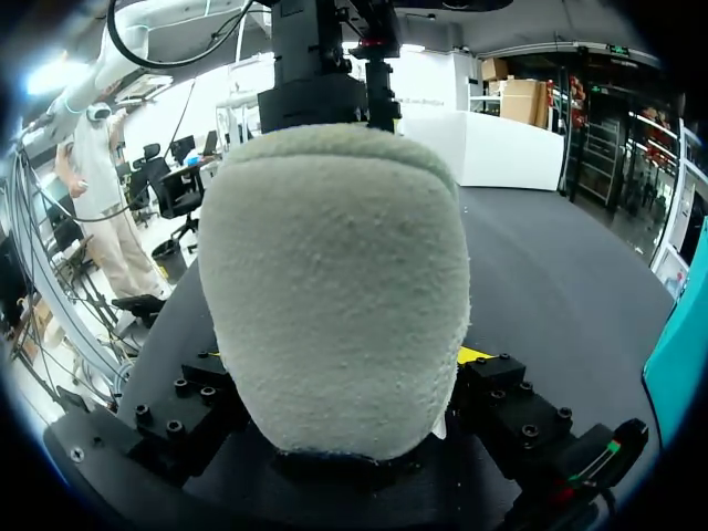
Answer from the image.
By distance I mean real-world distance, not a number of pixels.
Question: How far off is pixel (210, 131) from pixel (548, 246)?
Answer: Somewhere around 2297 millimeters.

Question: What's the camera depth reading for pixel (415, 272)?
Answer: Depth: 46 millimeters.

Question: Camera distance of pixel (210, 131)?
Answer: The depth is 1532 millimeters.

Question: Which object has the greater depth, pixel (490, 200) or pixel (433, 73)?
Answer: Pixel (433, 73) lies farther out.

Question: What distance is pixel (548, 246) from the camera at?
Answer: That's 214 millimeters.

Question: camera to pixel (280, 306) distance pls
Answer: Approximately 46 millimeters.

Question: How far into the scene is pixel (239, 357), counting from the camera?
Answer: It's roughly 50 millimeters from the lens.

